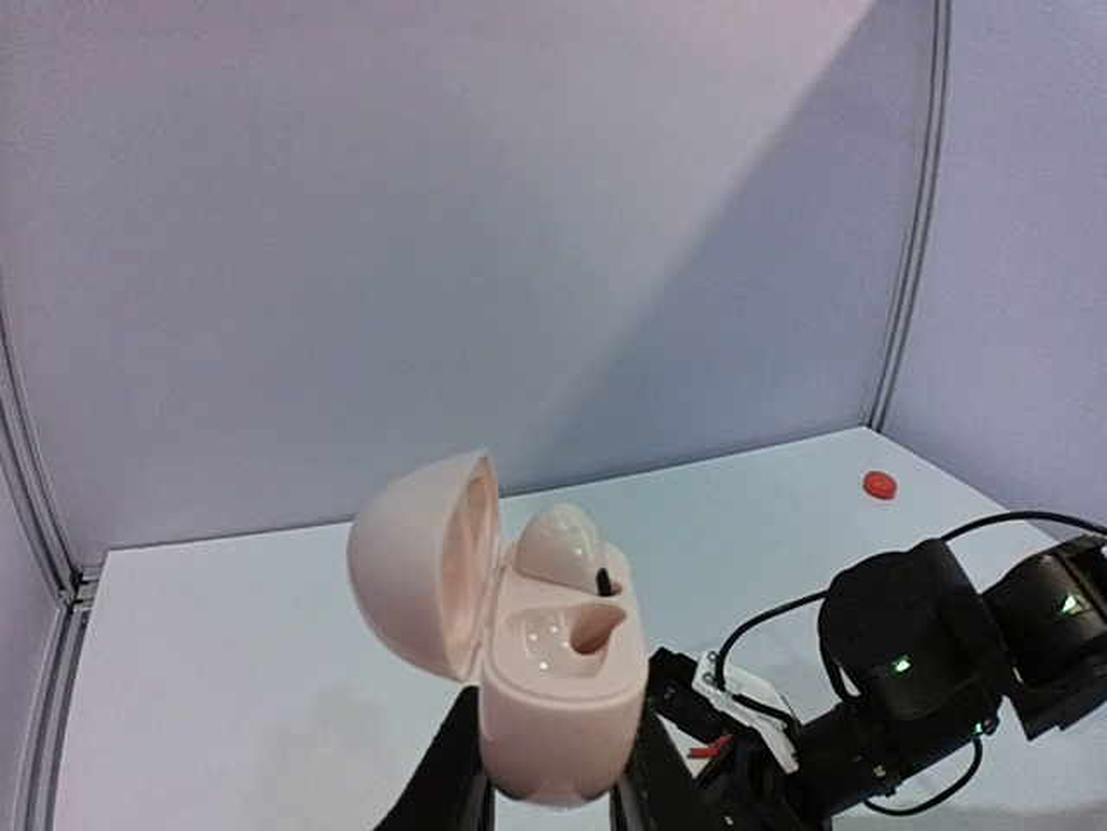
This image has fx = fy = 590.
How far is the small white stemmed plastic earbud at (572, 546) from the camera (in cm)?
8.9
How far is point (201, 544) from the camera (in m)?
0.51
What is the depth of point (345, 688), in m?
0.39
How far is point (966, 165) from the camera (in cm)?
71.4
